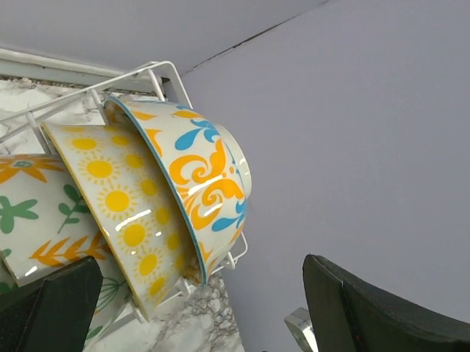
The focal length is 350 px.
distance gripper fingertips→the cream floral bowl at (22,211) in centimetres? No need to be exact. Format: JSON
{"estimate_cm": 7}
Which direction and how far sideways to align the fingertips with the yellow sun-patterned bowl at (121,207) in centimetres? No need to be exact. Format: JSON Positive means right.
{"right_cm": -3}
From the tips of the fingers, how far is it to the blue-orange bowl at (201,178) in centimetres? No need to be exact. Format: JSON
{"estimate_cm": 4}
